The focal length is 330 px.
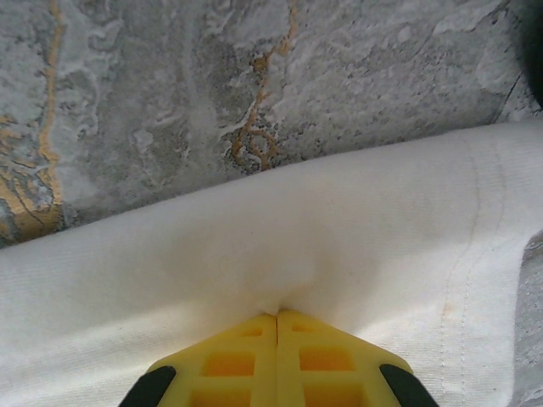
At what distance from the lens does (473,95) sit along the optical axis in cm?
7.6

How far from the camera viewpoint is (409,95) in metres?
0.073

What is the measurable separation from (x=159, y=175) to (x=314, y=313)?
0.051 m

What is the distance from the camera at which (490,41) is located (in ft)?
0.233

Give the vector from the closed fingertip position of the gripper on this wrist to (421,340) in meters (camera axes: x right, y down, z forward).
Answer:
(0.042, 0.004, 0.002)

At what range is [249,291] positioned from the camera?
0.262ft

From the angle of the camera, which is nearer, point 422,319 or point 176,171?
point 176,171

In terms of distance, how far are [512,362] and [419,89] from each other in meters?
0.091

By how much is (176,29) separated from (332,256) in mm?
58

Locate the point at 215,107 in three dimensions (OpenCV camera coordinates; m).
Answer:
(-0.011, -0.019, 0.066)

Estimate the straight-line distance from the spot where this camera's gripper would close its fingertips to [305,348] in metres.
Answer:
0.023

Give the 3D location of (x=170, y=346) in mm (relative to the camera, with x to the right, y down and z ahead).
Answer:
(-26, 36, 82)

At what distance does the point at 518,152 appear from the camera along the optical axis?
0.076 m

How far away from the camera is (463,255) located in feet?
0.276

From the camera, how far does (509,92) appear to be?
7.7cm

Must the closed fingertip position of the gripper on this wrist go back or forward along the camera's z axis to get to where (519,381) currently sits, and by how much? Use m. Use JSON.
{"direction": "forward", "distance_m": 0.043}

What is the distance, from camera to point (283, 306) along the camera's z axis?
0.083 m

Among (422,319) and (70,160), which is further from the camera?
(422,319)

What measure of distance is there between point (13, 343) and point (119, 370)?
0.079 ft

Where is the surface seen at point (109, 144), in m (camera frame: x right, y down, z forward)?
(-0.032, -0.012, 0.065)

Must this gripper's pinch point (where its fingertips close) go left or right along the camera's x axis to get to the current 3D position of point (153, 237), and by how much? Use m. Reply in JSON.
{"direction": "left", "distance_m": 0.026}

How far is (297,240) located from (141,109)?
0.141 feet

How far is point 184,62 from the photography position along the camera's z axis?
0.201 ft

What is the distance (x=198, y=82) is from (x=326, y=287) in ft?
0.182
